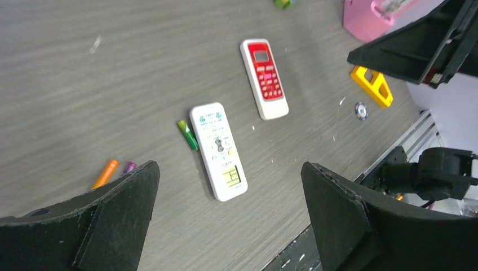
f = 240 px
Question: How far off are the gripper fingertips from the orange battery located at (108, 170)? Use millimeters.
Answer: 191

Question: find the forward offset of the white remote control located at (209, 122) from the fingertips along the gripper's axis
Use millimeters.
Answer: 145

Question: How far past the fingertips, in the pointing direction, is the green battery located at (185, 129)? Use millimeters.
Answer: 135

Question: Where does the green battery located at (185, 129) sit, left or right, with respect to the gripper?
Answer: left

